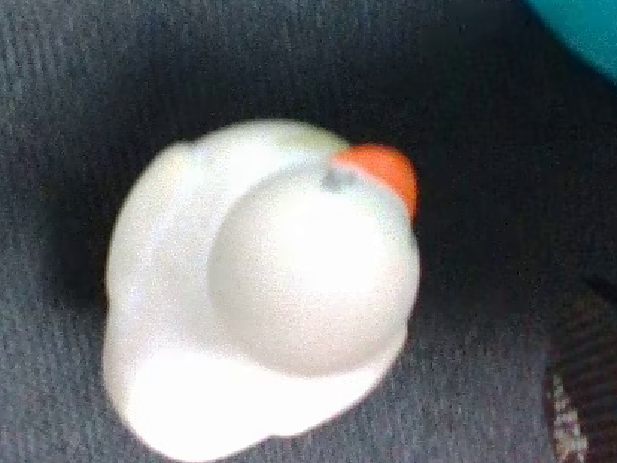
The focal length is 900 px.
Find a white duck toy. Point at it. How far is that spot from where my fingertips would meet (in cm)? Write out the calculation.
Where the fingertips would meet: pixel (264, 347), depth ≈ 12.4 cm
White duck toy: pixel (263, 277), depth ≈ 11.1 cm
Forward = object depth − fingertip depth = 11.1 − 12.4 = -1.3 cm
Right of the fingertips ≈ -0.1 cm
Down from the fingertips ≈ -1.2 cm
Total distance = √(forward² + right² + down²) = √((-1.3)² + (-0.1)² + (-1.2)²) = 1.8 cm
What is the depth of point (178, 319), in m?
0.118
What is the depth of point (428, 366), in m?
0.149
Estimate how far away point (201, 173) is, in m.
0.121
